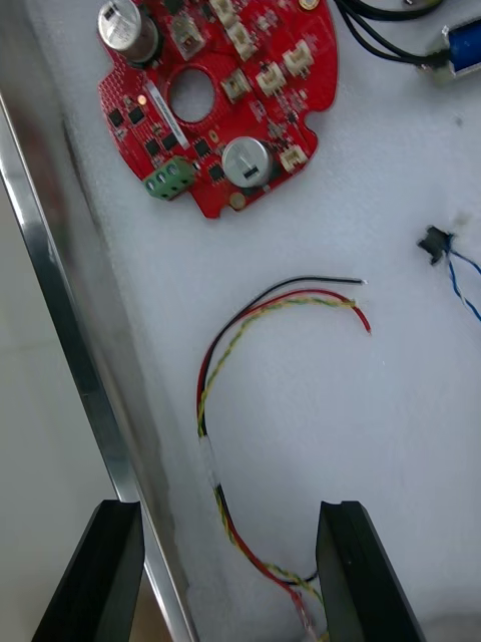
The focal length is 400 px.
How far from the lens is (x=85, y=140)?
0.518 ft

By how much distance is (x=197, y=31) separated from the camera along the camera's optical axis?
0.135 metres

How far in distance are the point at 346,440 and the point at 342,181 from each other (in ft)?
0.354

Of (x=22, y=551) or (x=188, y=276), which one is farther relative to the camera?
(x=22, y=551)

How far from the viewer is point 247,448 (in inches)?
6.99

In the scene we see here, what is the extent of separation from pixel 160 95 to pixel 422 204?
107 mm

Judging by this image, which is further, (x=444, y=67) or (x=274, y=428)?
(x=274, y=428)

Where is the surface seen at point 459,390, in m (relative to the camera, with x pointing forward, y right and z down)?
(0.162, 0.094, 0.029)

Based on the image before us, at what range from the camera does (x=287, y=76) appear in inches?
5.28

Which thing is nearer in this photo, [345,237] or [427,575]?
[345,237]

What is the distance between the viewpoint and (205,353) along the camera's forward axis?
17.1 cm

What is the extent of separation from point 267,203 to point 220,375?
74 mm

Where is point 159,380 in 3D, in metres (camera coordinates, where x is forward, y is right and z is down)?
(0.176, -0.032, 0.027)

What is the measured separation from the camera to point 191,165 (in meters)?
0.150

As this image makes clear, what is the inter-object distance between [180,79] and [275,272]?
81mm

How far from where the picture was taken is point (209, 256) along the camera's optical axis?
163 millimetres

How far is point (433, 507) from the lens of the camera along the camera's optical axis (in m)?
0.172

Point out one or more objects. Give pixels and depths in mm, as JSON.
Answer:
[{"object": "circuit board", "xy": [214, 95], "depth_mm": 142}]
